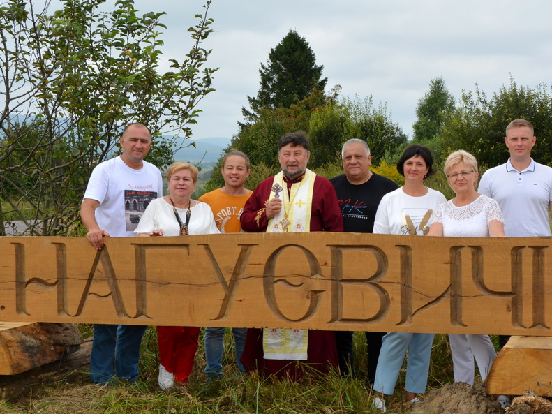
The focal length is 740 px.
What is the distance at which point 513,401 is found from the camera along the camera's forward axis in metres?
3.30

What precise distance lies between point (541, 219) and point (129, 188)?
2534 millimetres

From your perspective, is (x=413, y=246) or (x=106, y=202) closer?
(x=413, y=246)

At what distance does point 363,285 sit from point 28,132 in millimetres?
3460

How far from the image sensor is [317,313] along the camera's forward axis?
4021 millimetres

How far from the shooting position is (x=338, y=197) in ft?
16.0

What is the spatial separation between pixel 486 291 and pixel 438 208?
646 mm

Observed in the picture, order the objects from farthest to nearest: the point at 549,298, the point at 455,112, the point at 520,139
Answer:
the point at 455,112
the point at 520,139
the point at 549,298

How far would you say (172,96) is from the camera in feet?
21.1

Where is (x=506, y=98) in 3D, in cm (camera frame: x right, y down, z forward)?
(598, -282, 1871)

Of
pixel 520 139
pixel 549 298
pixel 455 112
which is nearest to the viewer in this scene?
pixel 549 298

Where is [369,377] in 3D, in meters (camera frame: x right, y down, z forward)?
(0.59, 1.07, 4.73)

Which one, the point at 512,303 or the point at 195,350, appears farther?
the point at 195,350

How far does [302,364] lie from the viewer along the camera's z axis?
4.57 metres

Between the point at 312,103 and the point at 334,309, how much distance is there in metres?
29.8

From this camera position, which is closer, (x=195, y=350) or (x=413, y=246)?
(x=413, y=246)

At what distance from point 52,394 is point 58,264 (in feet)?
2.59

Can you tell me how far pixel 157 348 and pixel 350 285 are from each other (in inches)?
82.0

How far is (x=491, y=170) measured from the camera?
182 inches

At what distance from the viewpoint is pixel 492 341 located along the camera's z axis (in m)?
5.13

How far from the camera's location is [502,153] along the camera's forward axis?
17931 mm

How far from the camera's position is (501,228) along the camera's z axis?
399cm

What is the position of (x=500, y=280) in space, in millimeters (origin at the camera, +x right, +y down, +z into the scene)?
(1133, 371, 3704)
